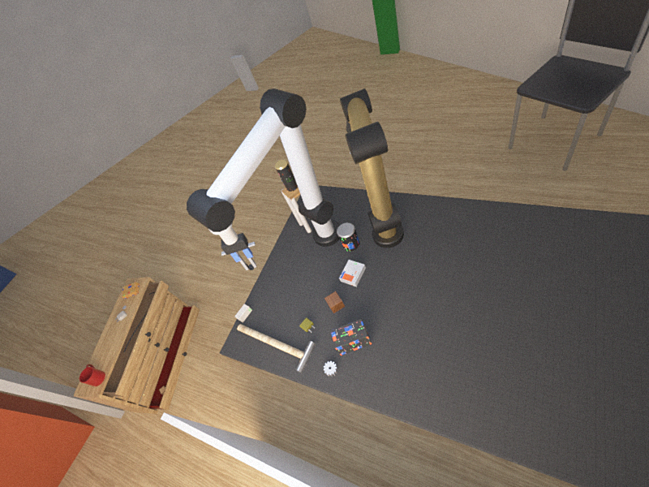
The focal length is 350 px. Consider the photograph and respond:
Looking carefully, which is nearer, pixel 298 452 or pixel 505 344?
pixel 505 344

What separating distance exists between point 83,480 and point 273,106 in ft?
7.67

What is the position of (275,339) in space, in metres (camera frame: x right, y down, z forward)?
(-0.185, 0.363, 1.325)

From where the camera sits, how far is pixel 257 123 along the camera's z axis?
105.3 cm

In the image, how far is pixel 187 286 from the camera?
8.533ft

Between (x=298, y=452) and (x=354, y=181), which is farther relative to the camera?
(x=354, y=181)

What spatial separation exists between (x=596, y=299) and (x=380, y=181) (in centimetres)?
77.8

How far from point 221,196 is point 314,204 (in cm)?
42.3

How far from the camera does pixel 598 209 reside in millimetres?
2050

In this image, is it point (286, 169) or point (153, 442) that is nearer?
point (286, 169)

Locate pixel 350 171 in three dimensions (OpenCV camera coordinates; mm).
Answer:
(211, -574, 2809)

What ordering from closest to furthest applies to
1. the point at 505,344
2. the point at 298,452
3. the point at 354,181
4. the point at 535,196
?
the point at 505,344, the point at 298,452, the point at 535,196, the point at 354,181

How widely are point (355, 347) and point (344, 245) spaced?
423mm

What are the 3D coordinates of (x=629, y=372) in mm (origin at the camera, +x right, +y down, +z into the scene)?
(852, 362, 982)

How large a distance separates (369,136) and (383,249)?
1.753ft

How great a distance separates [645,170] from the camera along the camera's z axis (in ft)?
6.91

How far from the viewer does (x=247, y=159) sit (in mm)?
1032

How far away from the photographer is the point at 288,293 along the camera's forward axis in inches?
57.03

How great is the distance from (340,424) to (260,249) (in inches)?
52.26

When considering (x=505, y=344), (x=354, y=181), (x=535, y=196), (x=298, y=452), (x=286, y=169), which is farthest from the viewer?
(x=354, y=181)

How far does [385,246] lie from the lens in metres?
1.43

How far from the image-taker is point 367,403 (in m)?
1.13

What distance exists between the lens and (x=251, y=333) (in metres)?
1.36
